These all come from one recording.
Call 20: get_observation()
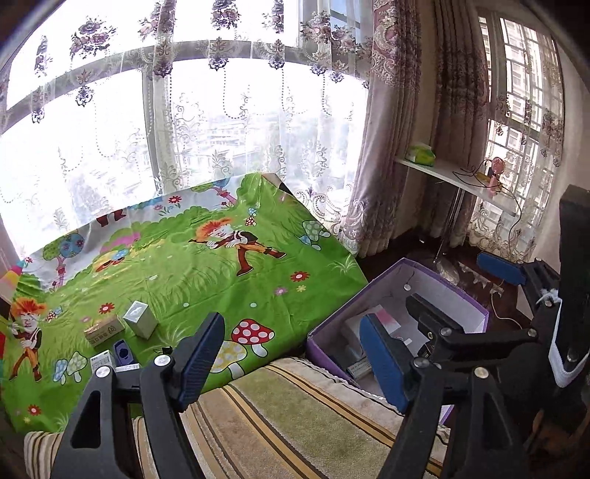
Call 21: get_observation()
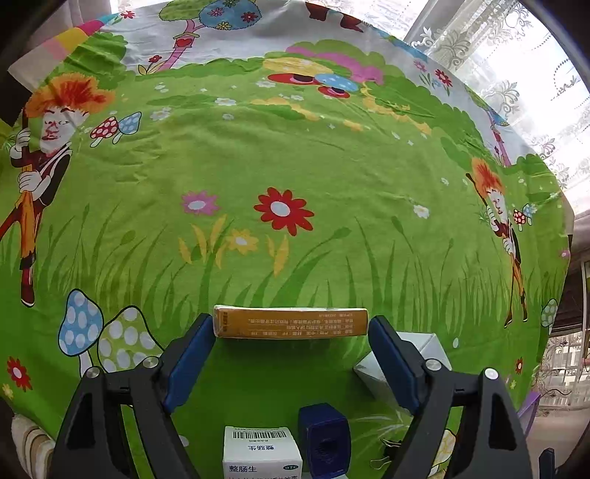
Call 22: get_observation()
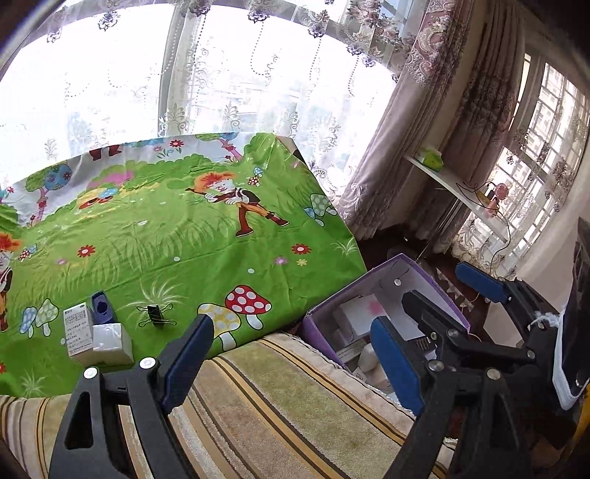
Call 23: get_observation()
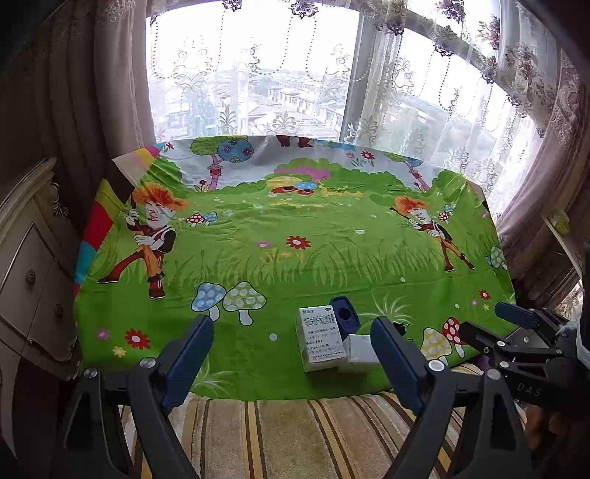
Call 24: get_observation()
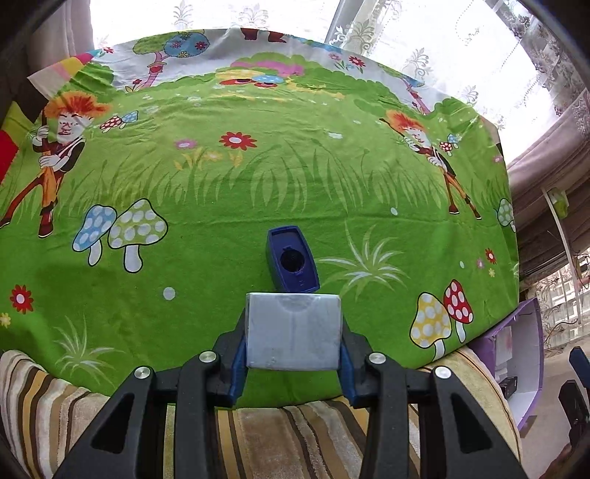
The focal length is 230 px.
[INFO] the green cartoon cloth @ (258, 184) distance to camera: 20.4 cm
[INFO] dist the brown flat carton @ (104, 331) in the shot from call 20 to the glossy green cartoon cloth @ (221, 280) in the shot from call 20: 24.8 cm
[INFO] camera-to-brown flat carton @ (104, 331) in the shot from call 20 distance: 27.2 cm
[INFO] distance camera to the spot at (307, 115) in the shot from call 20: 85.9 cm
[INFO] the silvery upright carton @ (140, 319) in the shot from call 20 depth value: 28.0 cm
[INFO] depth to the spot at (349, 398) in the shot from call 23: 20.1 cm
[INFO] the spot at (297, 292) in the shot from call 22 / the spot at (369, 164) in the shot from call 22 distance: 92.7 cm
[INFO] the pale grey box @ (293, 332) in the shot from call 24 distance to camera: 9.1 cm
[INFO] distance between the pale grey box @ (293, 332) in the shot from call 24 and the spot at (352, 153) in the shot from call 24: 24.1 cm
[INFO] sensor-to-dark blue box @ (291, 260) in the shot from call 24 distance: 15.6 cm
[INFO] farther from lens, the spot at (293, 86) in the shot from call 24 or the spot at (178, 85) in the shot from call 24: the spot at (293, 86) in the shot from call 24
